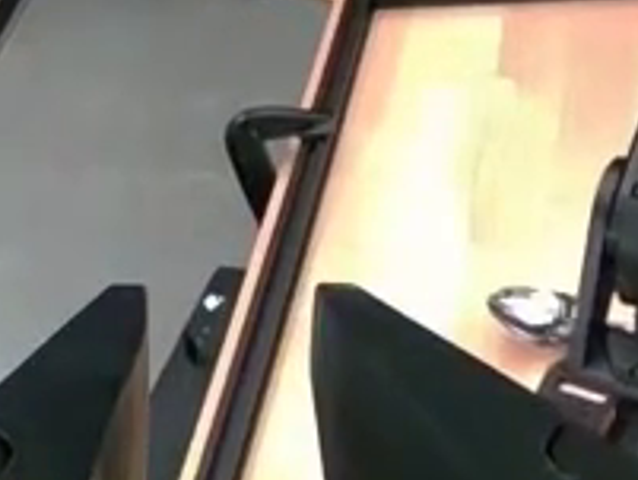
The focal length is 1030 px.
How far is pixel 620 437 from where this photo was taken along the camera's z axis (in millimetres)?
383

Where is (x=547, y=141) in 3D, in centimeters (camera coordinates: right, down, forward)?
(14.9, -6.8, 73.3)

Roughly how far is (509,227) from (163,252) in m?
1.289

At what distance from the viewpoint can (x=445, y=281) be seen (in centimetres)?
67.6

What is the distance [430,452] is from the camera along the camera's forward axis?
77mm

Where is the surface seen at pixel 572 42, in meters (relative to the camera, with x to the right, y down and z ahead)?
(0.179, -0.144, 0.788)

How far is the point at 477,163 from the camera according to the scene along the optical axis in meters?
0.733

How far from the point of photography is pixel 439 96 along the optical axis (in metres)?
0.780

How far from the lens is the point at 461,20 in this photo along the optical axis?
0.828 m

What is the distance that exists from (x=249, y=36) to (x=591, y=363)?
1.960 m

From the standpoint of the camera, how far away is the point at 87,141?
7.089ft

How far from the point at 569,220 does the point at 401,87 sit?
0.176 meters

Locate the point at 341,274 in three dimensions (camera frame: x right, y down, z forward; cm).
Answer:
(1.1, 2.2, 69.6)

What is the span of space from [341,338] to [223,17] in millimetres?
2300

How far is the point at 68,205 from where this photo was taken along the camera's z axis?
2.052 meters

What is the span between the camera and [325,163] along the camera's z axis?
75.6cm
